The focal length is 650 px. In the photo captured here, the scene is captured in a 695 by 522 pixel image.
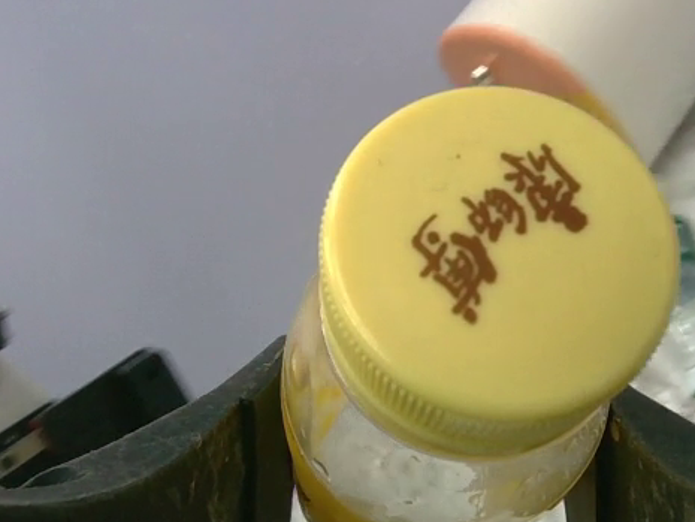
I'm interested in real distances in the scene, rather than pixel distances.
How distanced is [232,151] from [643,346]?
742 mm

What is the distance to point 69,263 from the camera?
0.78m

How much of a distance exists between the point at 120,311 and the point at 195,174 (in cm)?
18.6

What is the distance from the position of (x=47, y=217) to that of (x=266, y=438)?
717 mm

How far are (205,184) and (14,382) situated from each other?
0.48 meters

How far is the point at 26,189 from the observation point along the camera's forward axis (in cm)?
74.2

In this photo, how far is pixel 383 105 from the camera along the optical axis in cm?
79.9

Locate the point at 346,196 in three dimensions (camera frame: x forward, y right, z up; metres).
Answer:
(0.072, 0.000, 0.007)

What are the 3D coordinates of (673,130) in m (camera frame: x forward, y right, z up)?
(0.602, 0.324, 0.131)

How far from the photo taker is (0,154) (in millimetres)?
725

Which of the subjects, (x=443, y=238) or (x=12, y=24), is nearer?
(x=443, y=238)

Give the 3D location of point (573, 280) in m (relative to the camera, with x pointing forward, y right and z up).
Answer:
(0.066, 0.024, -0.002)

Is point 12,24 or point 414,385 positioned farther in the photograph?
point 12,24

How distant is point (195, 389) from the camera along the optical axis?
0.86 m

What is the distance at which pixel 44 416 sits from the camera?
0.32 metres

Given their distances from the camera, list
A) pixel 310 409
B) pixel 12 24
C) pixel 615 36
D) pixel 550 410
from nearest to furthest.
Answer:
pixel 550 410
pixel 310 409
pixel 615 36
pixel 12 24

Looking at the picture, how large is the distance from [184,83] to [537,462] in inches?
28.41

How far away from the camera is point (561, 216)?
70mm

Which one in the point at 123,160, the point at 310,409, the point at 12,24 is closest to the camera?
the point at 310,409

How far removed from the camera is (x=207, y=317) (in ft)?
2.75

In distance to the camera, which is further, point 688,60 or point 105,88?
point 105,88

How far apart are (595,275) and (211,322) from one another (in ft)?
2.63

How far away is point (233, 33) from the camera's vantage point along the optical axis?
0.73 metres
